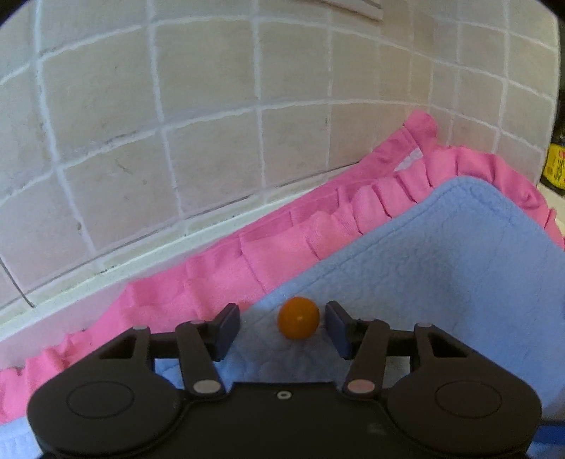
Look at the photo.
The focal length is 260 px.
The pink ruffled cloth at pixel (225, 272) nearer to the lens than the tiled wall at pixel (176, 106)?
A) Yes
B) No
B
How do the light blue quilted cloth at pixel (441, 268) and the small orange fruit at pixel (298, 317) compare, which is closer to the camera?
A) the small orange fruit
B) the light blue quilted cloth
A
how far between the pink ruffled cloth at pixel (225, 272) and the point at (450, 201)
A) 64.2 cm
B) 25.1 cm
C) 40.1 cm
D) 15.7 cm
B
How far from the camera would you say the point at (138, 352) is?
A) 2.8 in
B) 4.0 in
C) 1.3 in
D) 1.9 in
A
